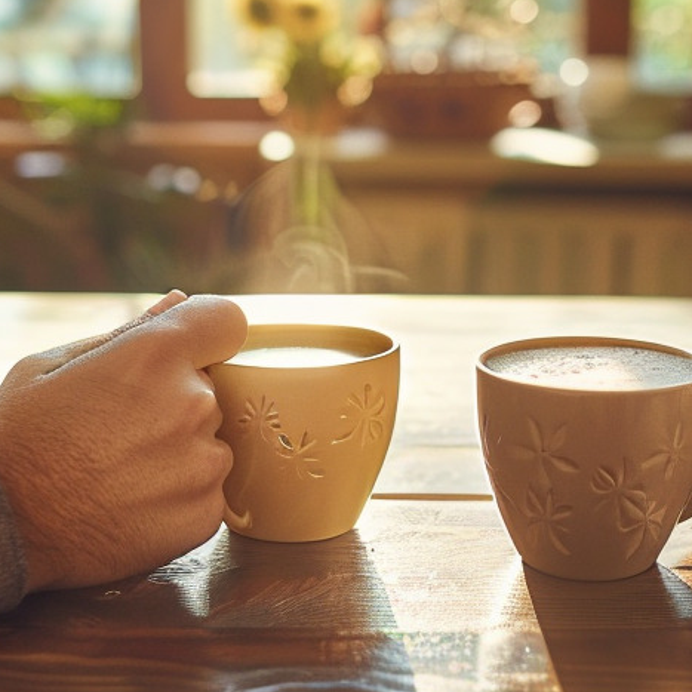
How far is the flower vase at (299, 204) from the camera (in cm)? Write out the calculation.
Edge pixels: (299, 133), (299, 292)
Actual span ≈ 31.2 cm
Span in the image = 292 − 133 = 159 px
Focal length ≈ 1240 px
Distance from the camera = focal length × actual span ÷ span in the image = 1240 × 31.2 ÷ 159 = 243.3 cm
